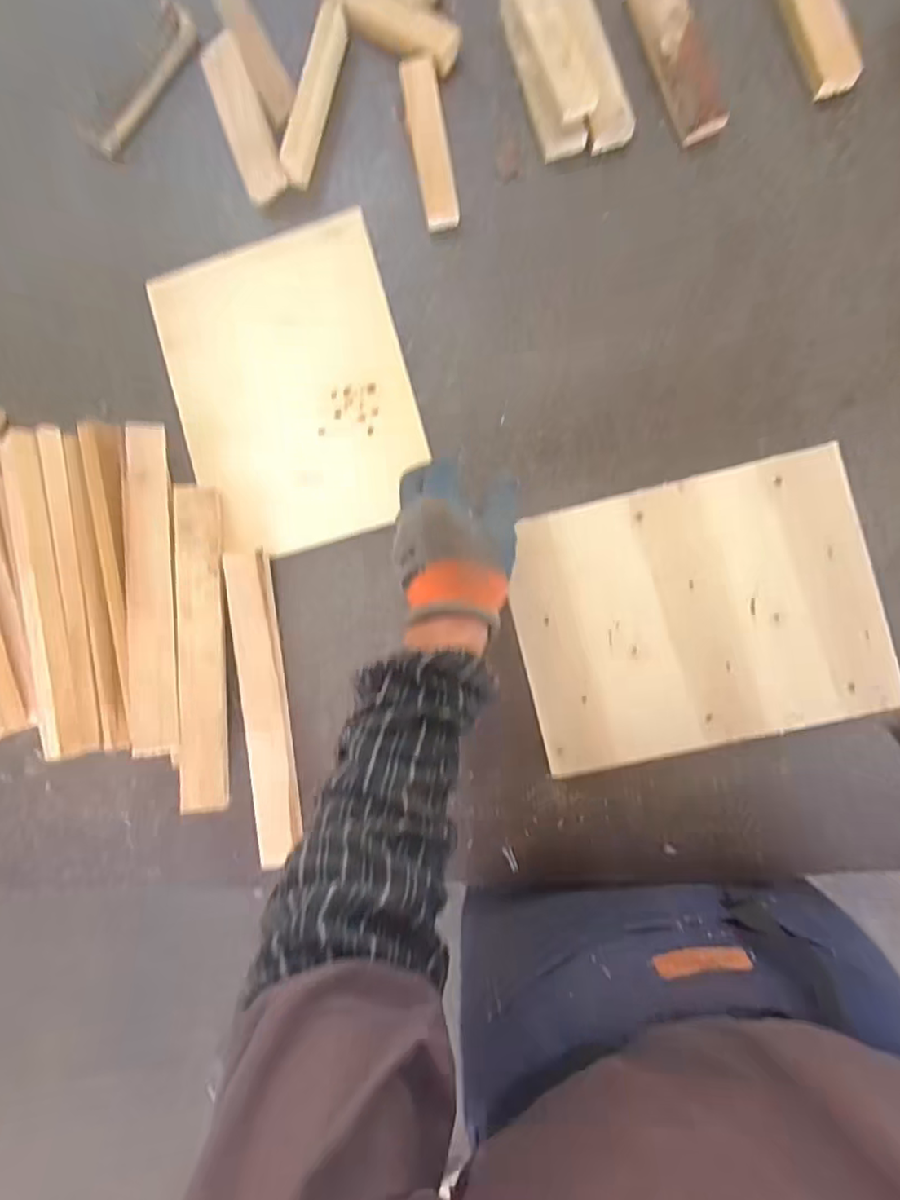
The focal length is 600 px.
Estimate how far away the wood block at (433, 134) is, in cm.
58.4
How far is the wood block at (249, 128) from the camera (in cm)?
60.2
